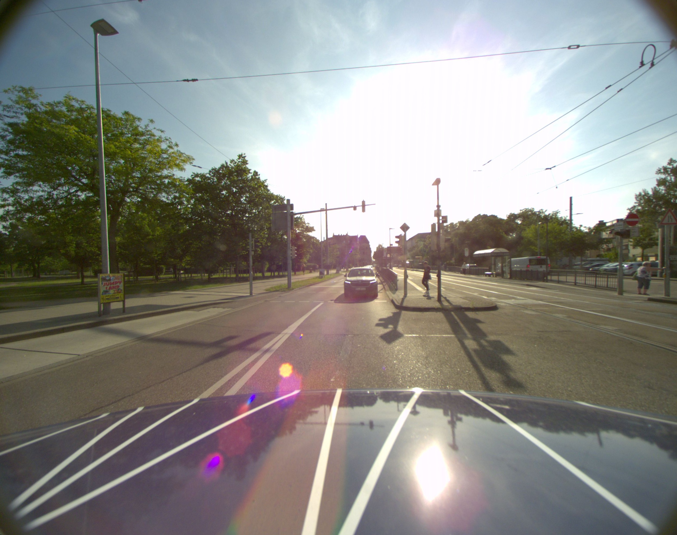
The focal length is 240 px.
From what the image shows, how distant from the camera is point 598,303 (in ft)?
30.9

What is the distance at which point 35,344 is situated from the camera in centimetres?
528

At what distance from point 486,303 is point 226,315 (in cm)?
1020

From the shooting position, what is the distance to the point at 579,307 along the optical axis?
28.4 feet

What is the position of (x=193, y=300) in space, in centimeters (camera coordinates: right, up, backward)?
(-719, -150, -1168)

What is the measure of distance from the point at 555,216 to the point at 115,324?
7071 centimetres

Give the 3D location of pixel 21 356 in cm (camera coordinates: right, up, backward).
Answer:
(-627, -169, -467)

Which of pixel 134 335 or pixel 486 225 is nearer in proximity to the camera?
pixel 134 335

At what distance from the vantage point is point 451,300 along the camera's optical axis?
9.87 m

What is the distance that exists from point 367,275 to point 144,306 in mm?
10957

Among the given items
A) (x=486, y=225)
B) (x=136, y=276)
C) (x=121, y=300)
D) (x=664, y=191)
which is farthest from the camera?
(x=486, y=225)

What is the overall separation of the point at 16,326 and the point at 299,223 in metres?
32.4

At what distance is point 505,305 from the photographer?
9365mm

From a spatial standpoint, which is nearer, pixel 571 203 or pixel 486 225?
pixel 571 203

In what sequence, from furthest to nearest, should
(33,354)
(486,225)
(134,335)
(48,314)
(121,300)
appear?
(486,225)
(48,314)
(121,300)
(134,335)
(33,354)

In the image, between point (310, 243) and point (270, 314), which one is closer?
point (270, 314)

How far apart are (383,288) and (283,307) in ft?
27.9

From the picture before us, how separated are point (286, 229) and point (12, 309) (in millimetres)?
12835

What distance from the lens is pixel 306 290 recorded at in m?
17.2

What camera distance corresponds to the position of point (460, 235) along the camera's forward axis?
5419 cm

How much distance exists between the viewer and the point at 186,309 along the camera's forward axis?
8.99 m

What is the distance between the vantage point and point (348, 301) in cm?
1118

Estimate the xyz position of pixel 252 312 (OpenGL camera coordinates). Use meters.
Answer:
(-3.42, -1.64, -9.32)
